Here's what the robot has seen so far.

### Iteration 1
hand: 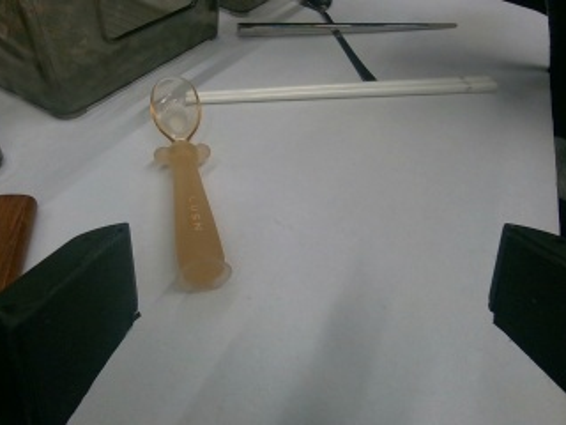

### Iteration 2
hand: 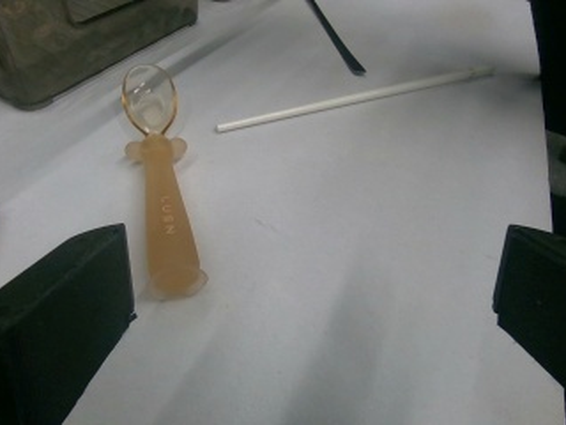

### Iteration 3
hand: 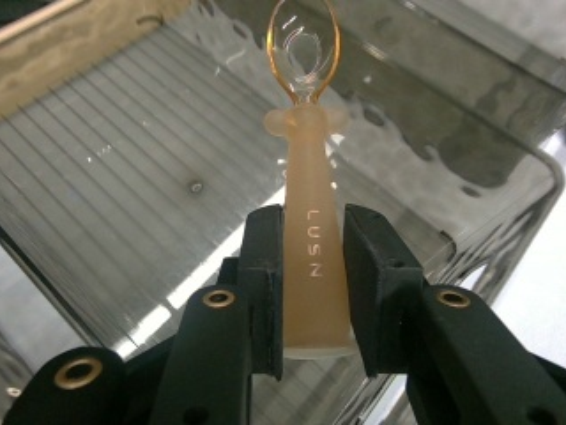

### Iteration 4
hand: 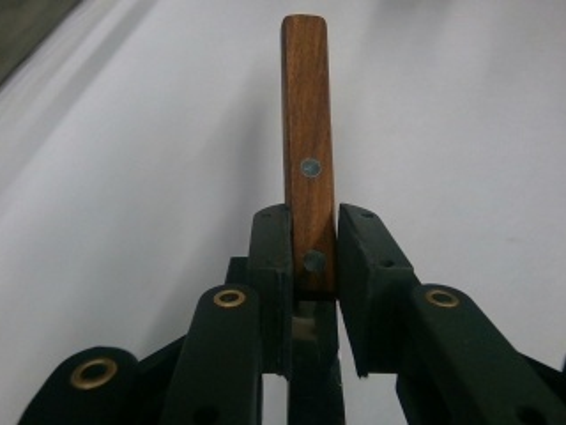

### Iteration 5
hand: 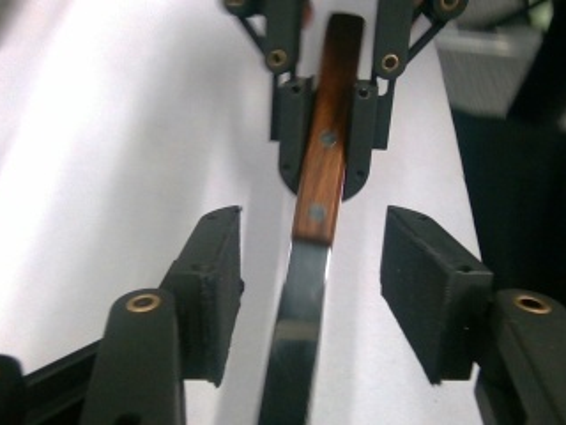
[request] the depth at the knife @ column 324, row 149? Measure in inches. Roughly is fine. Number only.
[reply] 5
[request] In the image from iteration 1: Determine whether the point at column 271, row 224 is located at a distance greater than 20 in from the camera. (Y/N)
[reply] N.
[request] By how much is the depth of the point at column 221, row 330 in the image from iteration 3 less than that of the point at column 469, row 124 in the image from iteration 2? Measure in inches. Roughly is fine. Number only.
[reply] 8
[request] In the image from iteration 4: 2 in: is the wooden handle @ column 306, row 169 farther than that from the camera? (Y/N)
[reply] Y.
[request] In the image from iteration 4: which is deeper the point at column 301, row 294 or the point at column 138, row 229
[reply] point at column 138, row 229
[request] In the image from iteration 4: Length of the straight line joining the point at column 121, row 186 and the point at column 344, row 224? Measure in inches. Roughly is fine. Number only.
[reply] 4
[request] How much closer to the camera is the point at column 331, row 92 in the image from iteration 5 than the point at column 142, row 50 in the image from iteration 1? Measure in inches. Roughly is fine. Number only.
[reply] 4
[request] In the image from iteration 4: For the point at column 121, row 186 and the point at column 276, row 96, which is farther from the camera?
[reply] point at column 276, row 96
